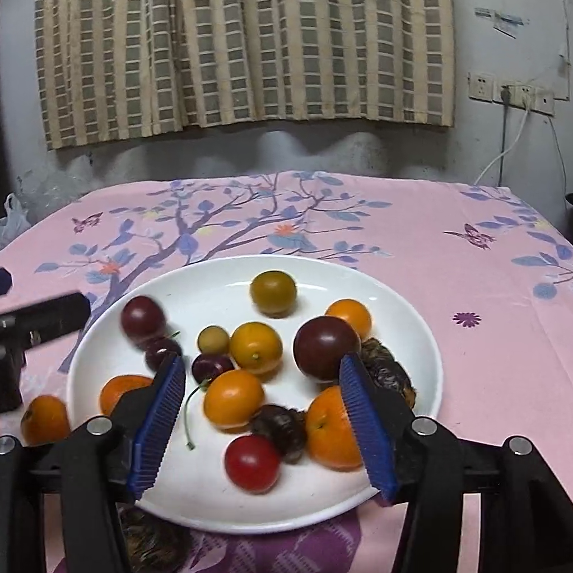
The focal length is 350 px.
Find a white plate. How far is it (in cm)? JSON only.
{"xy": [191, 493], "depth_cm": 15.7}
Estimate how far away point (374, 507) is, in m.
0.147
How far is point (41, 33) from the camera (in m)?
0.872
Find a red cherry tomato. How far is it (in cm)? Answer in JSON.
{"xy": [250, 458], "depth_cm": 15.2}
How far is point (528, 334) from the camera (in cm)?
23.2
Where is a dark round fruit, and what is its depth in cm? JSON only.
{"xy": [325, 339], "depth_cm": 19.5}
